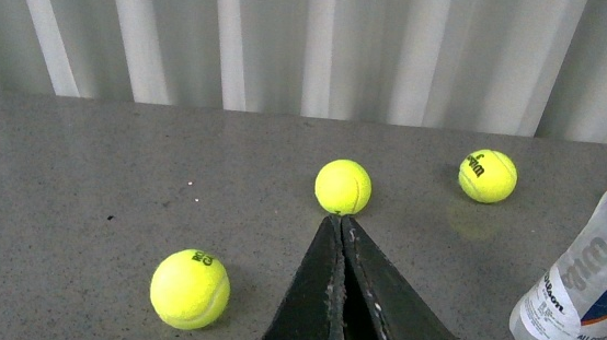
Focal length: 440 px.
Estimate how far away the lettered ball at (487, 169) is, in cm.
55.0
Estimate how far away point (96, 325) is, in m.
0.383
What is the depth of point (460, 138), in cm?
70.9
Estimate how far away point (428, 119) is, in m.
0.723
